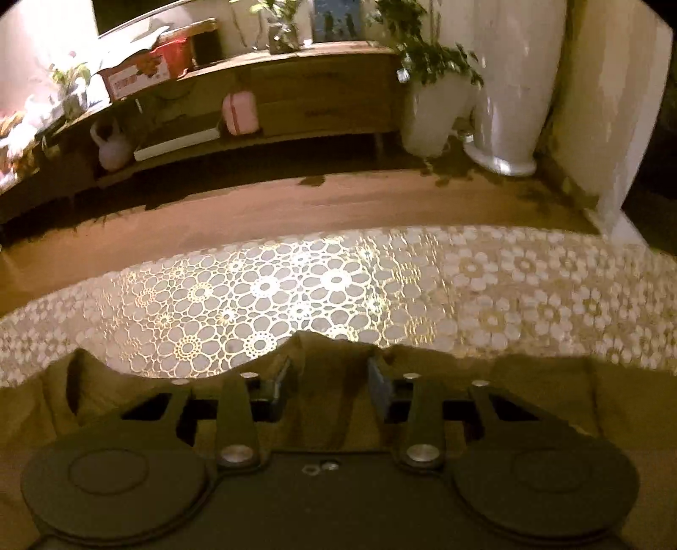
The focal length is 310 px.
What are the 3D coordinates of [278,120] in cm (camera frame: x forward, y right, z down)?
(102.4, -21.5, -62.7)

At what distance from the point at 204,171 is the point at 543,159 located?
62.23 inches

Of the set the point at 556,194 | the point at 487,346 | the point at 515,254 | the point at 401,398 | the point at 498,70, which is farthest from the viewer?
the point at 556,194

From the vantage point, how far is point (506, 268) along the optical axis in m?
0.20

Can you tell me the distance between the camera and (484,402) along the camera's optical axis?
3.00 inches

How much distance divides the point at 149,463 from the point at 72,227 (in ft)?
5.47

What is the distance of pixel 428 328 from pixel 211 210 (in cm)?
106.1

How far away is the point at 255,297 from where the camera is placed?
194mm

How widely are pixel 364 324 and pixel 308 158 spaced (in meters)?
1.21

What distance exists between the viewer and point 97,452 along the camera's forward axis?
0.05m

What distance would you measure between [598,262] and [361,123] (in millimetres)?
1063

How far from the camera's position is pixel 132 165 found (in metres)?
1.09

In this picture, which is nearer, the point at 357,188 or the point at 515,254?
the point at 515,254

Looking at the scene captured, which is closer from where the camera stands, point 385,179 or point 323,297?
point 323,297

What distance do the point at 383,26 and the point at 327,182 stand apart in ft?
2.39

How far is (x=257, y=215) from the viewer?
1.02 metres

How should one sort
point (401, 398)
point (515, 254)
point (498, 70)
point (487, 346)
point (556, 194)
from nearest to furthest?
point (401, 398) < point (487, 346) < point (515, 254) < point (498, 70) < point (556, 194)

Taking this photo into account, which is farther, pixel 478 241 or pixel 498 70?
pixel 498 70

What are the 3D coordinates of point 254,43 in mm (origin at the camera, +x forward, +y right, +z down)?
(1016, -357, -1070)

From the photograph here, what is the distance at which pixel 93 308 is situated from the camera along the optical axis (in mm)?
191

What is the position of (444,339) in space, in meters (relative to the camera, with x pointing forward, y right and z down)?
(0.171, 0.061, 0.027)

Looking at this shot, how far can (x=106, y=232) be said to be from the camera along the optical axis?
41.21 inches

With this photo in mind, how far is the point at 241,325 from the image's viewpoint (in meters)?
0.18
